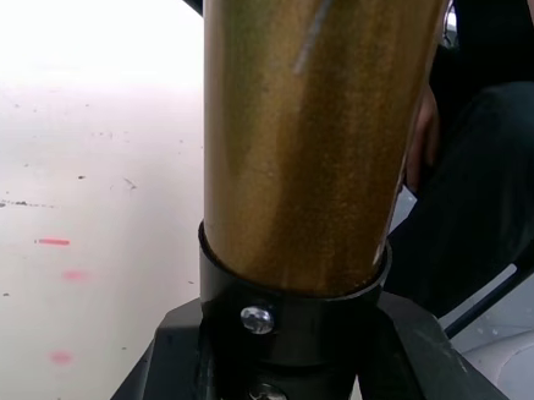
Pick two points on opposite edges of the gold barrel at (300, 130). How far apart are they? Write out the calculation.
Physical span ≈ 2.7 cm
Endpoints: (205, 130), (409, 130)
Span in pixels = 409 − 205 = 204 px
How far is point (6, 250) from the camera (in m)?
0.17
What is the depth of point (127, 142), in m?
0.23
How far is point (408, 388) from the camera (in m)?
0.06
